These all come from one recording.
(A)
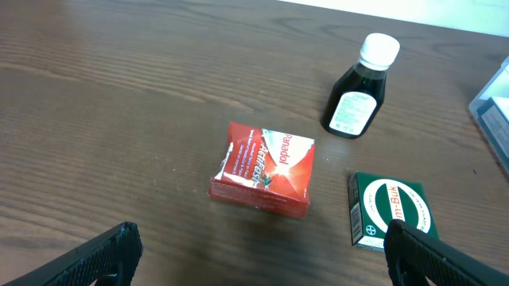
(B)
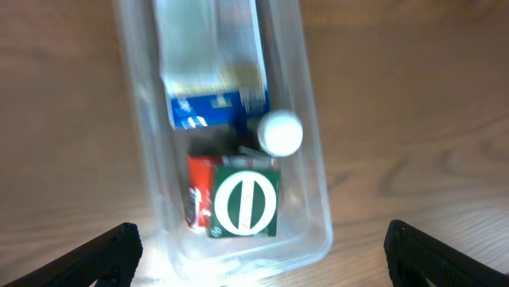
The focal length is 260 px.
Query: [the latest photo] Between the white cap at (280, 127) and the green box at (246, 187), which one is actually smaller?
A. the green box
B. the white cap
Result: B
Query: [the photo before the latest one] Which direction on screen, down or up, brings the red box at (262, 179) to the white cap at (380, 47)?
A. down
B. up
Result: B
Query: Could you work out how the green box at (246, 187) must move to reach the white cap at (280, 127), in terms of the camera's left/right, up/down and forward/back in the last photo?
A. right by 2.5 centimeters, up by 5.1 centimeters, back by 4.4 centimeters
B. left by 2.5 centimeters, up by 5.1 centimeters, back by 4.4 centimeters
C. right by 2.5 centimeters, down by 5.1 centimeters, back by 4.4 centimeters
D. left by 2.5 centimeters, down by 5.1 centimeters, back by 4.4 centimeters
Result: A
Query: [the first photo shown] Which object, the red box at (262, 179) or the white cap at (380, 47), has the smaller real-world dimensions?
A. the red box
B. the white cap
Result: B
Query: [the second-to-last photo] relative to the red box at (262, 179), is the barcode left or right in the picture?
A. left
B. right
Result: B
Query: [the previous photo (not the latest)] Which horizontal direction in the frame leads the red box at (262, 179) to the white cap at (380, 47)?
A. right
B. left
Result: A
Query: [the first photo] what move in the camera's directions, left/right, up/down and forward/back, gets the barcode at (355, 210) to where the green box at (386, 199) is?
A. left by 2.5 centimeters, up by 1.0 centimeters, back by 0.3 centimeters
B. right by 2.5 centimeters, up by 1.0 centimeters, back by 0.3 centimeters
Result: B
